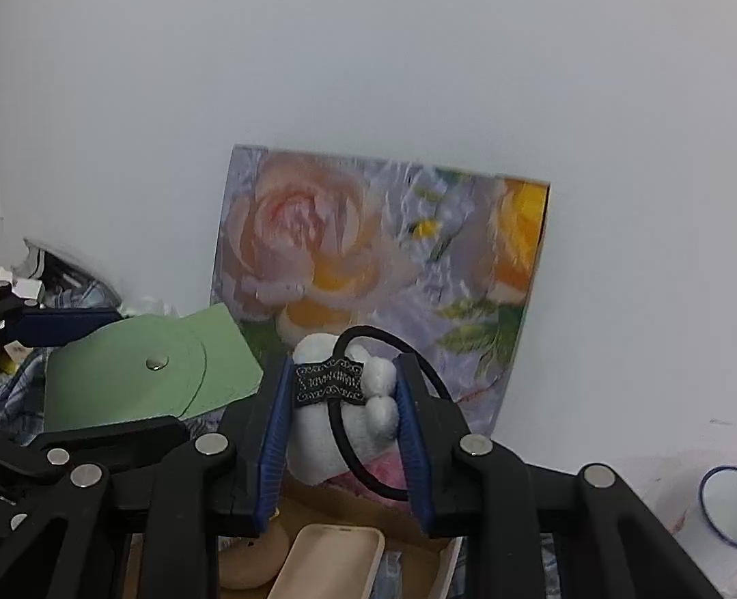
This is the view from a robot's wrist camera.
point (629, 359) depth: 31.5 cm
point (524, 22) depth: 25.4 cm
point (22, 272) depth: 51.4 cm
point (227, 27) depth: 34.7 cm
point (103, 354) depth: 15.6 cm
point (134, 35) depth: 39.4 cm
